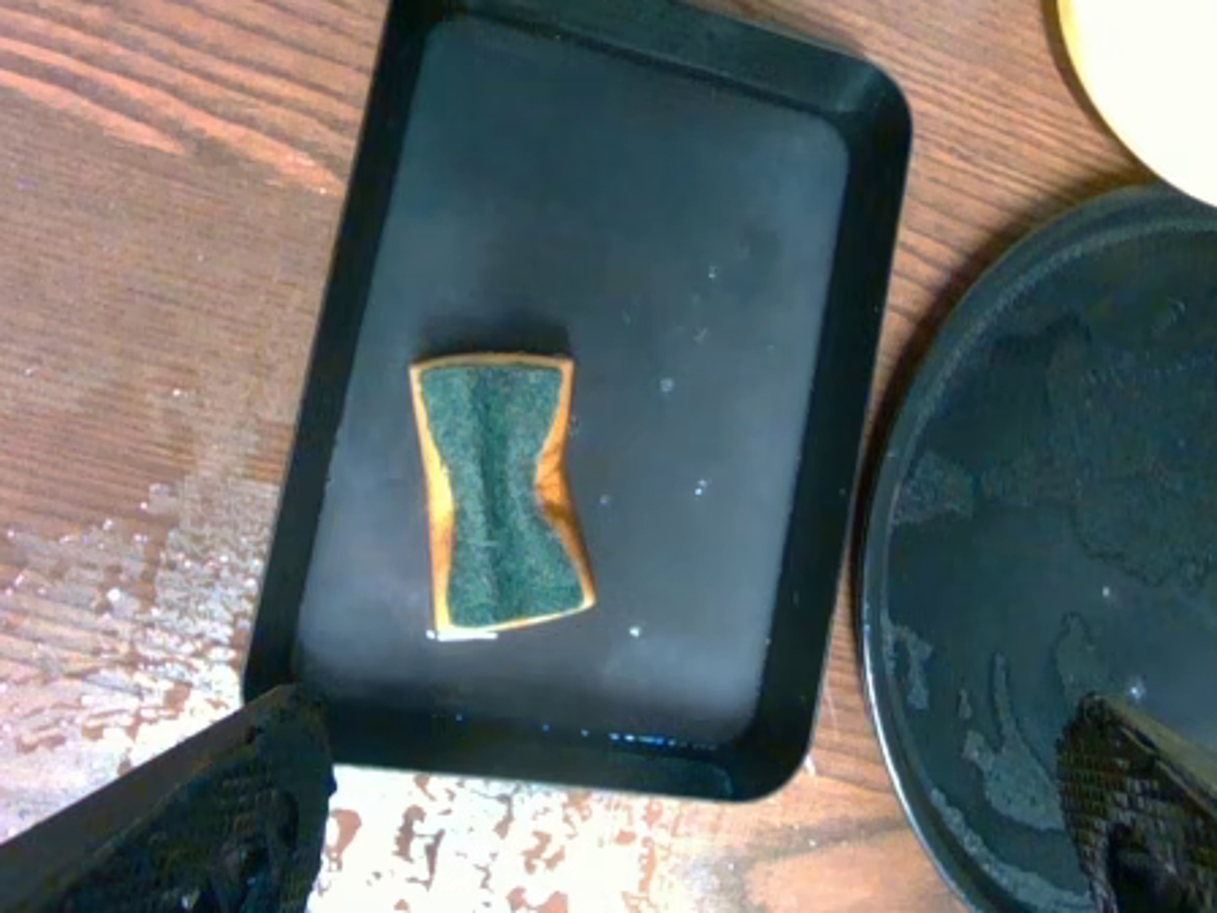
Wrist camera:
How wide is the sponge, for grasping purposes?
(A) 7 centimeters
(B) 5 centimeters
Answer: (B)
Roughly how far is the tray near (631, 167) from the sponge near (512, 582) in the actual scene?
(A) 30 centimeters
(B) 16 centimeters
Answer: (B)
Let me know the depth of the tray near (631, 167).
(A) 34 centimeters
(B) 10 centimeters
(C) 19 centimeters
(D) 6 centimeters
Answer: (A)
